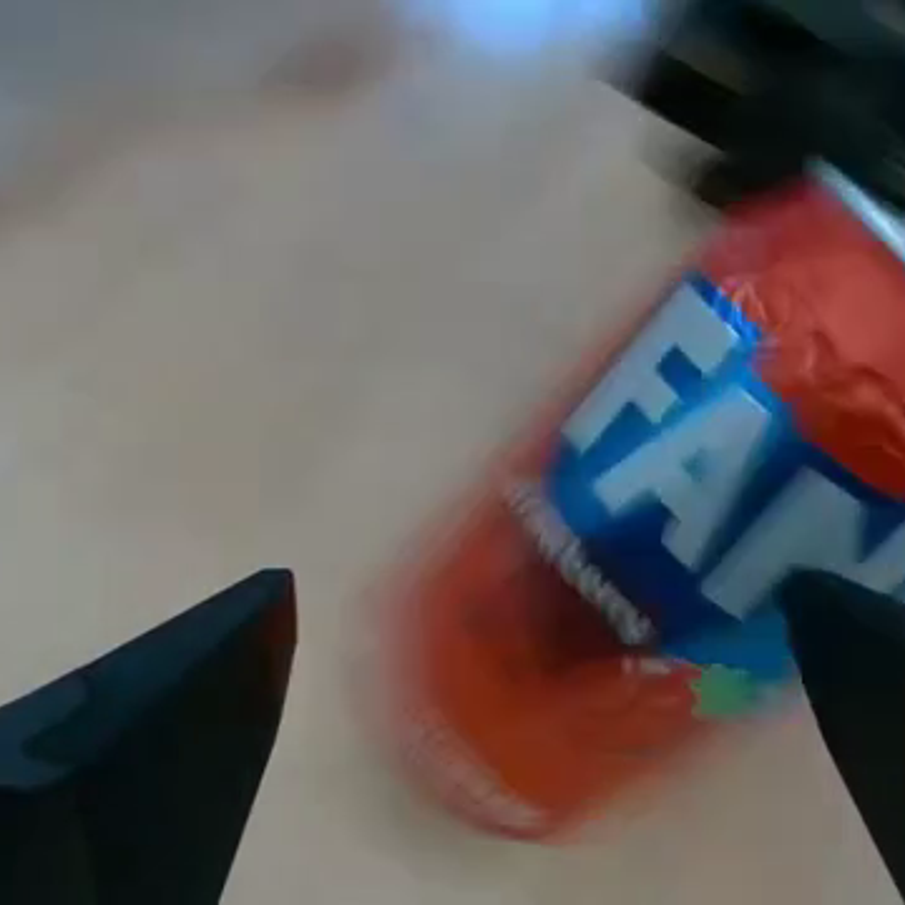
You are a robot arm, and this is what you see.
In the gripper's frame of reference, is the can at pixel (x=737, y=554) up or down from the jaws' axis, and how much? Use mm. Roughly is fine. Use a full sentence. From the hand camera's perspective, the can at pixel (x=737, y=554) is offset from the gripper centerline by 2 millimetres up.
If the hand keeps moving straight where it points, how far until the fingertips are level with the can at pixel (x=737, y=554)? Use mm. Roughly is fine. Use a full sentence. The axial distance from the jaws to the can at pixel (x=737, y=554) is 10 millimetres.
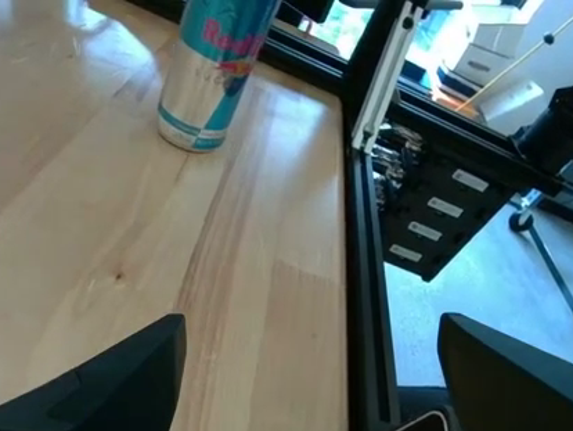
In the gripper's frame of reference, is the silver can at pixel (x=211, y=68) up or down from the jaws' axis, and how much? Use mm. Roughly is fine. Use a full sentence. From the hand camera's perspective, the silver can at pixel (x=211, y=68) is offset from the gripper centerline by 68 millimetres up.
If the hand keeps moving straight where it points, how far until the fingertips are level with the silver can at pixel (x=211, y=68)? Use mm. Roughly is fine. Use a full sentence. The axial distance from the jaws to the silver can at pixel (x=211, y=68) is 189 millimetres.
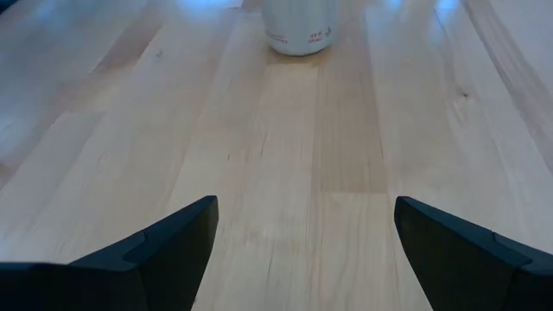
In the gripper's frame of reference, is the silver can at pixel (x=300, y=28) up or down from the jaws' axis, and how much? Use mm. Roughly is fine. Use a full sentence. From the hand camera's perspective, the silver can at pixel (x=300, y=28) is offset from the gripper centerline by 78 millimetres up.
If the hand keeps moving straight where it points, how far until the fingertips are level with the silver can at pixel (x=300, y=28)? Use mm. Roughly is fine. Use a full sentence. The axial distance from the jaws to the silver can at pixel (x=300, y=28) is 167 millimetres.
